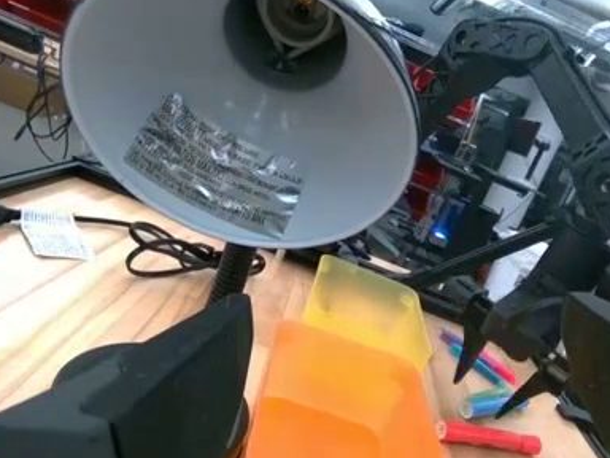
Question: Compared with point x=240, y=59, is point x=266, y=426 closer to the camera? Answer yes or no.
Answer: no

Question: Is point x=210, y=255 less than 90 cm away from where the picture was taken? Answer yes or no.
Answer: yes

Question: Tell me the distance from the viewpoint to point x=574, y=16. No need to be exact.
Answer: 432 cm from the camera.

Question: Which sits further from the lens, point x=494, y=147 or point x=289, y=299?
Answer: Point x=494, y=147 sits farther back.

